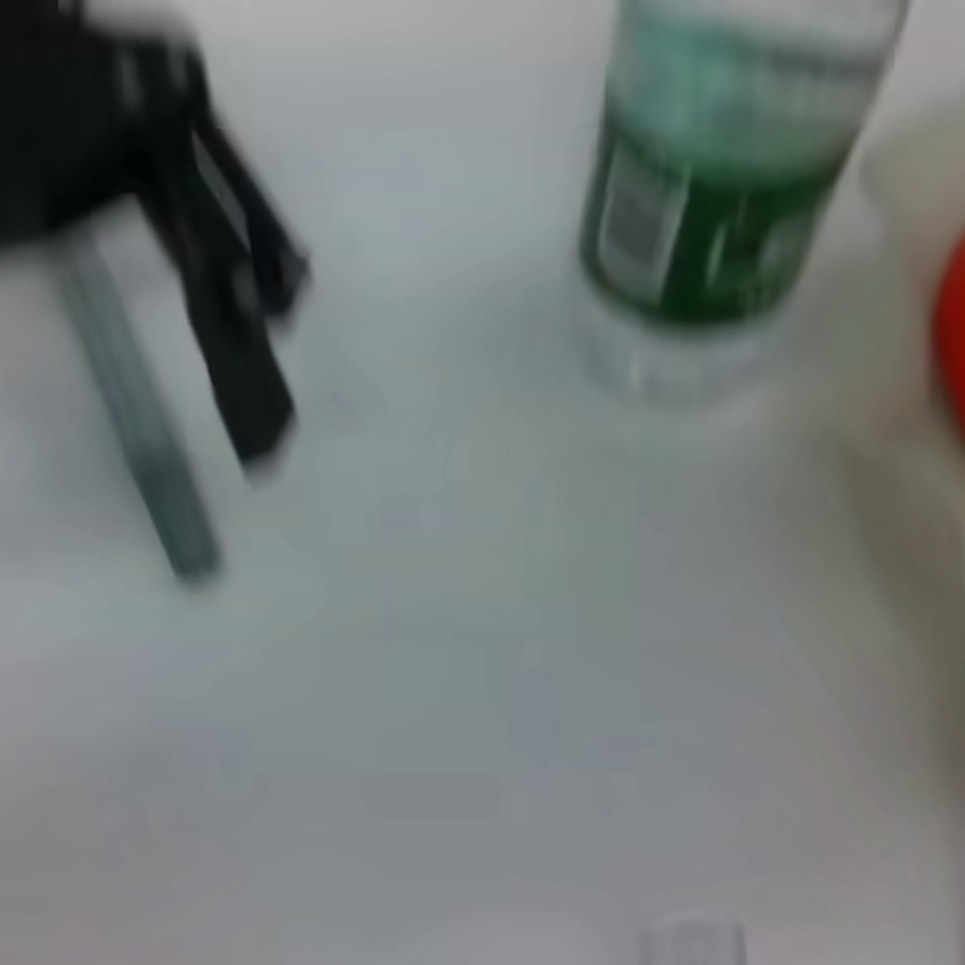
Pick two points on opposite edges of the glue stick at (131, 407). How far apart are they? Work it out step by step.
Actual span ≈ 1.5 cm
Opposite edges: (109, 416), (159, 396)
Apparent span = √((159 − 109)² + (416 − 396)²) = 54 px
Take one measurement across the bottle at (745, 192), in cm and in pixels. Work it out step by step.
Actual span ≈ 5.4 cm
Opposite edges: (596, 167), (826, 207)
Apparent span = √((826 − 596)² + (207 − 167)²) = 233 px
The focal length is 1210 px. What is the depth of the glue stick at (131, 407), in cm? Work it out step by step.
Distance = focal length × actual span / apparent span = 1210 × 1.5 / 54 = 33.6 cm
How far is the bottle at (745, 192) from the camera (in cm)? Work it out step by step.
Distance = focal length × actual span / apparent span = 1210 × 5.4 / 233 = 28.0 cm
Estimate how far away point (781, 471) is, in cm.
32.8
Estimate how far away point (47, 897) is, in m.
0.272
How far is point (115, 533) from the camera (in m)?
0.318
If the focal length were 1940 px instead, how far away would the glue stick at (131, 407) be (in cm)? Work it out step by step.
Distance = focal length × actual span / apparent span = 1940 × 1.5 / 54 = 53.9 cm
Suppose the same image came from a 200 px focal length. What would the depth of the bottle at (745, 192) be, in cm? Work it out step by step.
Distance = focal length × actual span / apparent span = 200 × 5.4 / 233 = 4.6 cm
